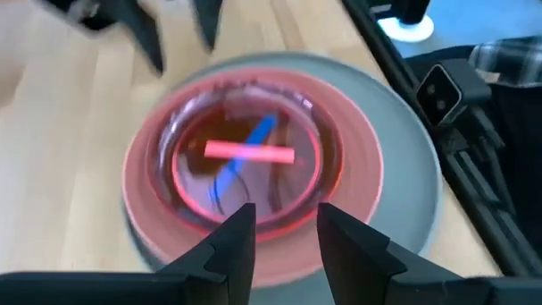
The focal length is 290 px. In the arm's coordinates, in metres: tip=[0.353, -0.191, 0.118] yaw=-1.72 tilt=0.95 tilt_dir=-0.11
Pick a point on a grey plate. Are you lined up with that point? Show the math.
Grey plate: pixel (298, 300)
Where the gripper would land, going straight down: (283, 270)
Gap right in the image ~ 0.010 m
Gap up in the image ~ -0.012 m
Image right, in the arm's axes = (cos(yaw), sin(yaw)) = (cos(-1.72), sin(-1.72)) = (-0.149, -0.989)
Image up, in the arm's axes = (-sin(yaw), cos(yaw)) = (0.989, -0.149)
Move = gap right * image right + gap up * image up = 0.010 * (-0.149, -0.989) + (-0.012) * (0.989, -0.149) = (-0.013, -0.008) m
New position = tip + move = (0.353, -0.191) + (-0.013, -0.008) = (0.340, -0.199) m
Distance to move = sqrt((-0.013)**2 + (-0.008)**2) = 0.015 m
Lined up (within 0.02 m)? 0.015 < 0.02, so yes
